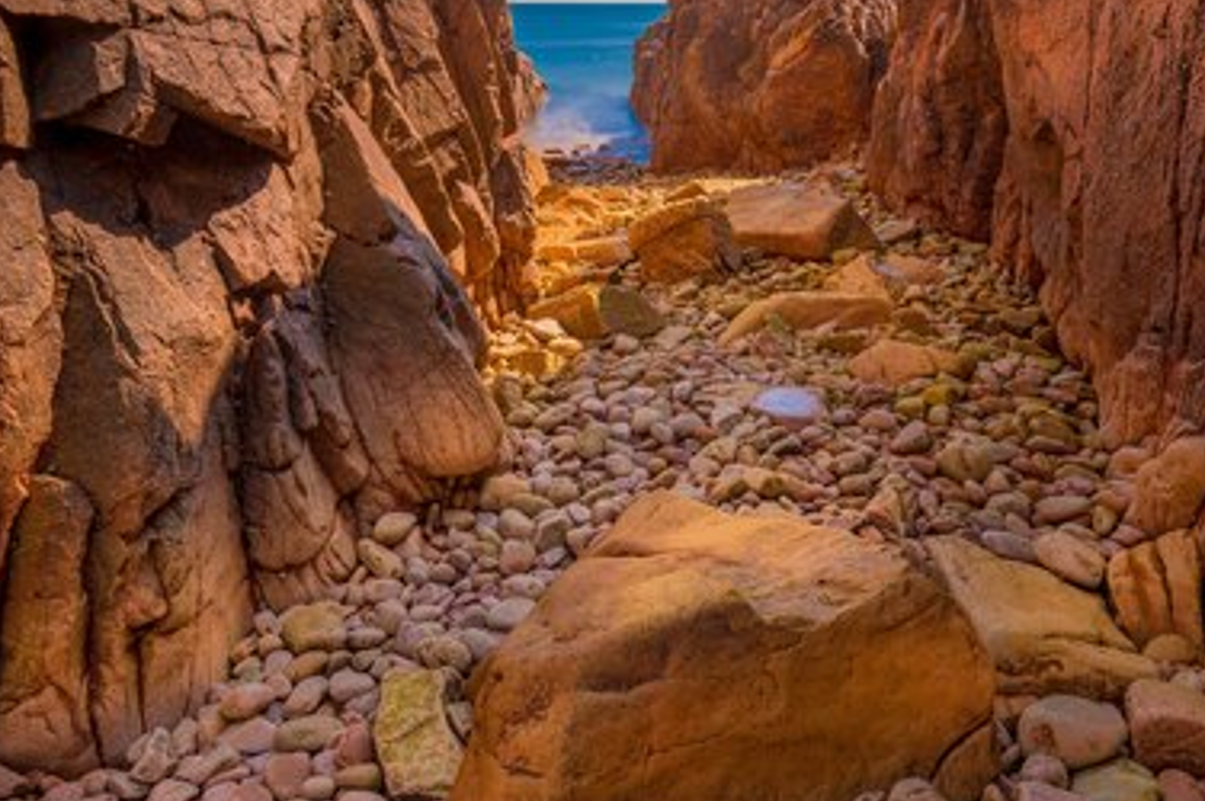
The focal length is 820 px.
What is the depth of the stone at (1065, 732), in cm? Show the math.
Opposite edges: (1019, 720), (1126, 746)
Actual size ≈ 32.2 cm
Size in pixels = √((1126 − 1019)² + (746 − 720)²) = 110 px
Distance = focal length × actual size ÷ size in pixels = 820 × 32.2 ÷ 110 = 240.0 cm
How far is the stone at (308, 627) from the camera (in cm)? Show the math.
Opposite edges: (279, 627), (346, 627)
Actual size ≈ 25.1 cm
Size in pixels = 346 − 279 = 67 px
Distance = focal length × actual size ÷ size in pixels = 820 × 25.1 ÷ 67 = 307.2 cm
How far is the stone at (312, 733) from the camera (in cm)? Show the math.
Opposite edges: (272, 742), (343, 726)
Actual size ≈ 23.6 cm
Size in pixels = √((343 − 272)² + (742 − 726)²) = 73 px
Distance = focal length × actual size ÷ size in pixels = 820 × 23.6 ÷ 73 = 265.1 cm
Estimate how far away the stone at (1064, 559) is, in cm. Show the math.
Opposite edges: (1032, 543), (1105, 573)
Actual size ≈ 29.9 cm
Size in pixels = √((1105 − 1032)² + (573 − 543)²) = 79 px
Distance = focal length × actual size ÷ size in pixels = 820 × 29.9 ÷ 79 = 310.4 cm
